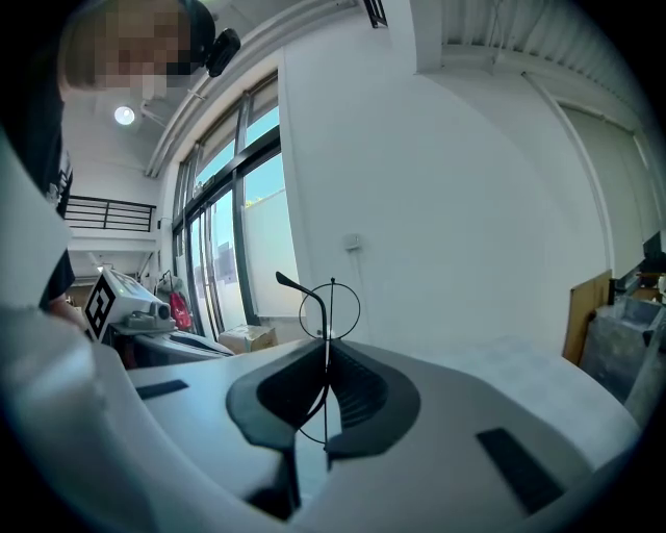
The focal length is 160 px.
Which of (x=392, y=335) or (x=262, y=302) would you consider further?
(x=262, y=302)

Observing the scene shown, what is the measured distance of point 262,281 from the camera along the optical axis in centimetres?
155.7

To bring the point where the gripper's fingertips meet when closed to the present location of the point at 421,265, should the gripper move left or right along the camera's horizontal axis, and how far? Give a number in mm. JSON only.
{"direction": "right", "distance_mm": 453}

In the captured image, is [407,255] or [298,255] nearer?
[407,255]

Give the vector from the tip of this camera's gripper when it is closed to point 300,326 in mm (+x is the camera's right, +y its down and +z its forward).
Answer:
(-291, 551, 1334)

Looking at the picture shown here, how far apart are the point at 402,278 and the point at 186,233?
345.1 centimetres

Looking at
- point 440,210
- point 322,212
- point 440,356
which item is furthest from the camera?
point 322,212

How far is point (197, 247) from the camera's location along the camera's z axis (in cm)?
211.7

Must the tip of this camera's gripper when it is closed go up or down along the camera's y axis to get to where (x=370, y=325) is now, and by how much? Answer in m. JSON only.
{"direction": "down", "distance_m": 0.281}

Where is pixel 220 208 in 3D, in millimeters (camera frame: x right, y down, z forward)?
(-1573, -784, 1885)

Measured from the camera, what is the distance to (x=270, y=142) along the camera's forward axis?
4.635 ft

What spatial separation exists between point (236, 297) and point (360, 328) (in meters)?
1.578

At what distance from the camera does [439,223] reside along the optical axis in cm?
66.9

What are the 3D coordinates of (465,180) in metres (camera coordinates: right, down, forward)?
(0.691, -0.429, 0.601)

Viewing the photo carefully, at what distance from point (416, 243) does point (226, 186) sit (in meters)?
2.384

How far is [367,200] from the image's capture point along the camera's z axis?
0.806 m

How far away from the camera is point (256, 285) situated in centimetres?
159.7

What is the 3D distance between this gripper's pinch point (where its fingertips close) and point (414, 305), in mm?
762

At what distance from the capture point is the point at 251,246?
1.614 metres

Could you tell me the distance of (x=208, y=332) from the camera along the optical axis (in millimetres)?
2048

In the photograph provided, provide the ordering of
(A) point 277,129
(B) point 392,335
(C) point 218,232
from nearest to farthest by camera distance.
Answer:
1. (B) point 392,335
2. (A) point 277,129
3. (C) point 218,232

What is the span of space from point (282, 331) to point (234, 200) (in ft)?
5.332

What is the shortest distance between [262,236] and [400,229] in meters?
1.331

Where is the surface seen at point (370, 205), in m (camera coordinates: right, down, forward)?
(0.215, -0.315, 0.801)

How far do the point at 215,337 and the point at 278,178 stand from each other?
2.360m

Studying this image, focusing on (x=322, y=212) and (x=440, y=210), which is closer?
(x=440, y=210)

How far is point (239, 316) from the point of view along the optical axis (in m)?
1.709
